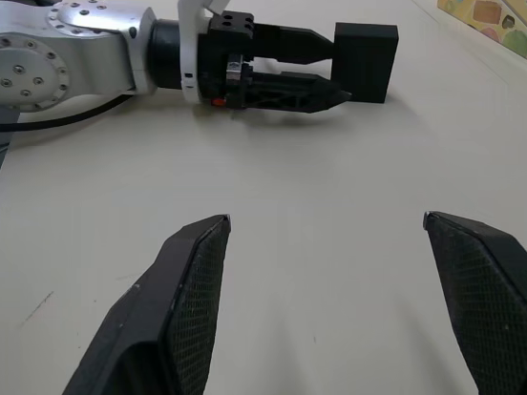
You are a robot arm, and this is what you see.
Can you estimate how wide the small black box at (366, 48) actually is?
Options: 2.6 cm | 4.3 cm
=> 4.3 cm
